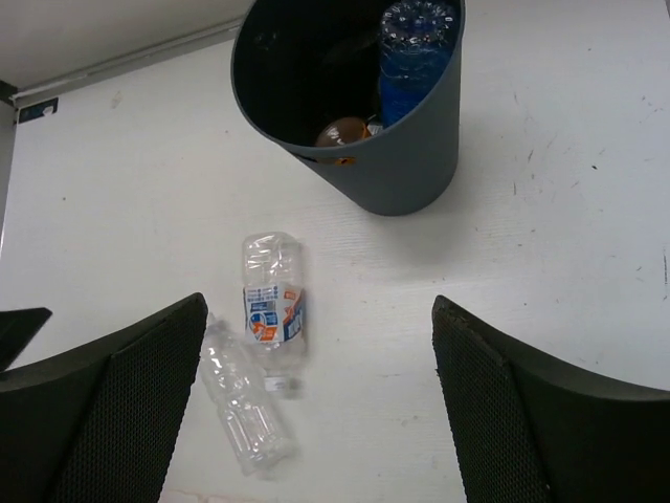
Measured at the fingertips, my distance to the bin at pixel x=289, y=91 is 0.316 m.
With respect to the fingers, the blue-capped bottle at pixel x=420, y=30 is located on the right.
